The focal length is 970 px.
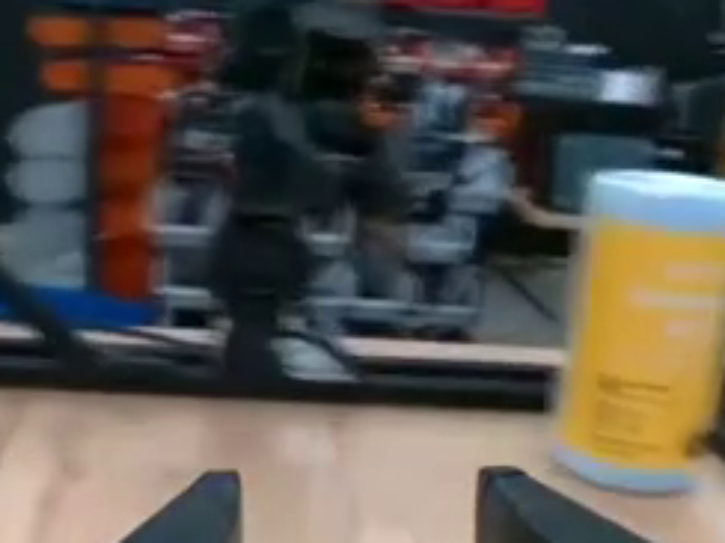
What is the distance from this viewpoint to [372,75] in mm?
600

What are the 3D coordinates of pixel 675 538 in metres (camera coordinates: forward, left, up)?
(0.620, -0.197, -0.170)

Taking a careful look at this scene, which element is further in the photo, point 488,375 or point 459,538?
point 488,375

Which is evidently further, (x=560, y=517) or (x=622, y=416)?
(x=622, y=416)

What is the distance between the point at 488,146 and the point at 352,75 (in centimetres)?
186.7

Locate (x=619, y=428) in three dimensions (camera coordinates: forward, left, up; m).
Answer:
(0.675, -0.174, -0.110)

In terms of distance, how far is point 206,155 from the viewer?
0.546 meters

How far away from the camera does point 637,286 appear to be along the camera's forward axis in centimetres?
65.7

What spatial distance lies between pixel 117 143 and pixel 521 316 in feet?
4.956

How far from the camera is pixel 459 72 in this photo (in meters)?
2.392

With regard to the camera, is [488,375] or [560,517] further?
[488,375]

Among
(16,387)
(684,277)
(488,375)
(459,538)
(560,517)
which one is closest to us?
(560,517)

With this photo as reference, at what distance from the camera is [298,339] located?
816mm

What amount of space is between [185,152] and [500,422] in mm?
382

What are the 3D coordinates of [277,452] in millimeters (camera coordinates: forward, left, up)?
(688, 63, -132)

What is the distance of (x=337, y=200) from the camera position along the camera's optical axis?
0.545 m

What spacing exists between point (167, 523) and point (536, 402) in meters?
0.765

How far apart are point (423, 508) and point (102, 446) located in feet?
0.758

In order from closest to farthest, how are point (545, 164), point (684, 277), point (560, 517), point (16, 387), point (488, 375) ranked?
point (560, 517), point (684, 277), point (16, 387), point (488, 375), point (545, 164)

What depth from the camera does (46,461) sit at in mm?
630

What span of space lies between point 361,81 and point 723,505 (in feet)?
1.253

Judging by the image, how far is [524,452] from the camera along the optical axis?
2.424 ft

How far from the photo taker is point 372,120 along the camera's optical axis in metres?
0.588
